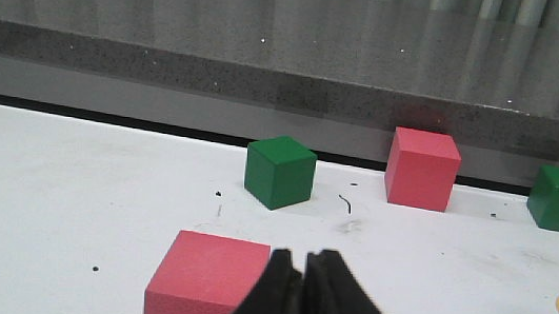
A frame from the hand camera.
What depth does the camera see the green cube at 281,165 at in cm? ~46.2 centimetres
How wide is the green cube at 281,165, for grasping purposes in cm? ~6.4 centimetres
